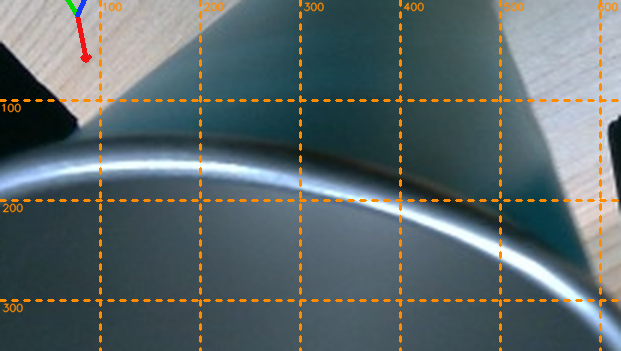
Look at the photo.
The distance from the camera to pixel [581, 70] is 146 mm.
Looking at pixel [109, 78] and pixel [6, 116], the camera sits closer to pixel [6, 116].
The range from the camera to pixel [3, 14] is 177 mm.
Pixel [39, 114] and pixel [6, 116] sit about 5 mm from each other.
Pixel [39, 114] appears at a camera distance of 86 mm.
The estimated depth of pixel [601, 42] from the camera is 141 mm.
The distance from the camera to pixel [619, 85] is 146 mm.
